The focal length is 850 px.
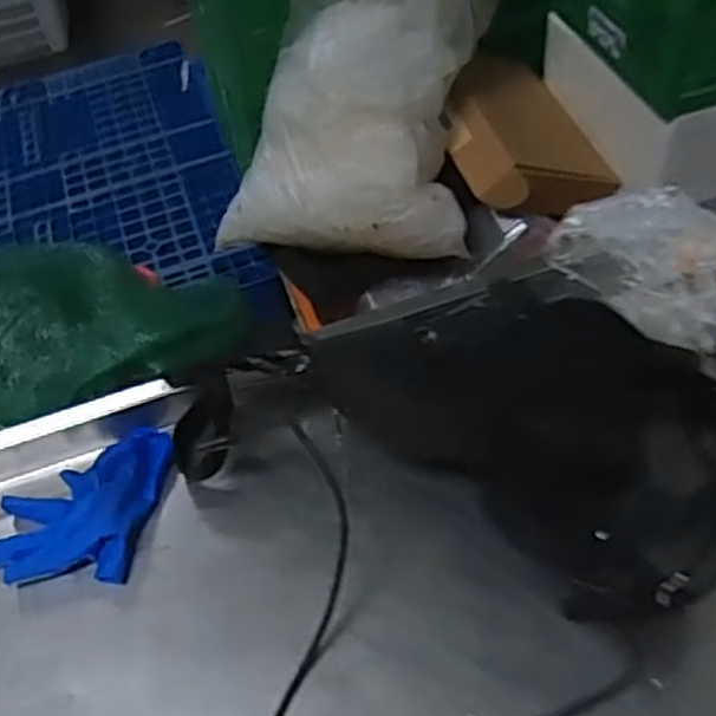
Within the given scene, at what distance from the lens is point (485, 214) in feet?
4.437

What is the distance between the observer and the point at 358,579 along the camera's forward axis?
2.054 ft

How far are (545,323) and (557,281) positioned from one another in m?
0.142

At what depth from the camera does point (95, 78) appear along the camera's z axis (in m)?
2.173

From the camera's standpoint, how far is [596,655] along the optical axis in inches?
23.03

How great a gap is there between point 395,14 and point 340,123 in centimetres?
16.5

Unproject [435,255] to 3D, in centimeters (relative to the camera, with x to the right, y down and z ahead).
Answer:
(11.9, -15.8, 133.7)

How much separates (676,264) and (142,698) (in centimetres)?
56.2

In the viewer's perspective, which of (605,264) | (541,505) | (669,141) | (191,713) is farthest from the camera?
(669,141)

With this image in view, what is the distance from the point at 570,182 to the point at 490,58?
0.277 m

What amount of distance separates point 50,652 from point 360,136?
871 mm

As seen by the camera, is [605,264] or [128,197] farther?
[128,197]

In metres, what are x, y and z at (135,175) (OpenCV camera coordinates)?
(-0.505, -0.414, 1.923)

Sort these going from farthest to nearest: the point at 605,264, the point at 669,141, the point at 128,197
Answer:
the point at 128,197 > the point at 669,141 > the point at 605,264

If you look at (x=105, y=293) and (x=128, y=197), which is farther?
(x=128, y=197)

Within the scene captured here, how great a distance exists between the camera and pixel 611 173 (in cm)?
139.8

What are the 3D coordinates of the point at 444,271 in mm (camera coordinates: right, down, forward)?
(137, -138, 1374)

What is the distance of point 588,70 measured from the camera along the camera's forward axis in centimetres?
132.9

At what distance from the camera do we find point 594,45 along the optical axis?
1.292 meters

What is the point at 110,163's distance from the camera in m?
1.957

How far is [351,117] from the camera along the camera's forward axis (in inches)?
49.08

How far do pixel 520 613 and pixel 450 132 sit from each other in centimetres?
91.6

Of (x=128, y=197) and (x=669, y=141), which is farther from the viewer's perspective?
(x=128, y=197)
